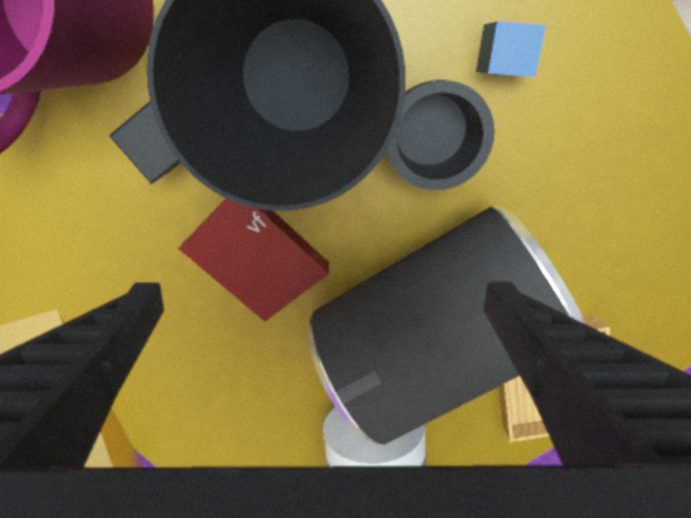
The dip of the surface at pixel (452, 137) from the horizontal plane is 1 degree.
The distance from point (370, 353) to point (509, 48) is 5.7 inches.
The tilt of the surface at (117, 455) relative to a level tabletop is 89 degrees.
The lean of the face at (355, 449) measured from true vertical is 0 degrees.
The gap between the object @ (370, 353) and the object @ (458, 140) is 0.6 inches.
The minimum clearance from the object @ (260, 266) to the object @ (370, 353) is 0.5 inches.
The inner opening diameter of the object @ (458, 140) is 1.5 inches.
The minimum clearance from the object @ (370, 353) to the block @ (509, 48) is 2.3 inches.
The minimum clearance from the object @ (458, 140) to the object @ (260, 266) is 2.4 inches.
